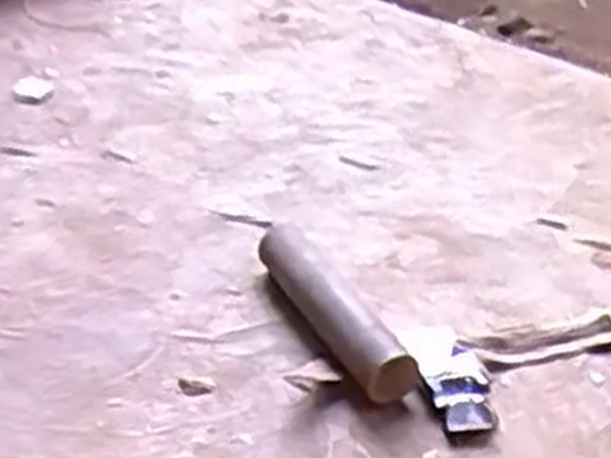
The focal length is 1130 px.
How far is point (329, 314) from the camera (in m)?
1.076
